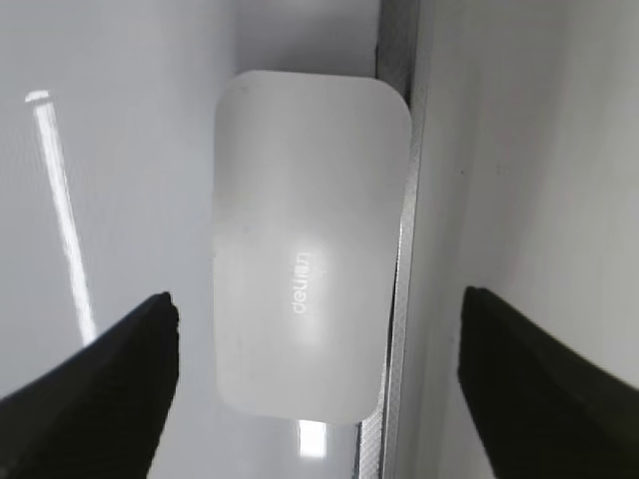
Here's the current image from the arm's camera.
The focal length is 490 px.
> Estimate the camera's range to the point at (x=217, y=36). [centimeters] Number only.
18.0
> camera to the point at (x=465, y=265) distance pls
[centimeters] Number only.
20.9
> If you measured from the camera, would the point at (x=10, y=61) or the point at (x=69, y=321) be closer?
point at (x=10, y=61)
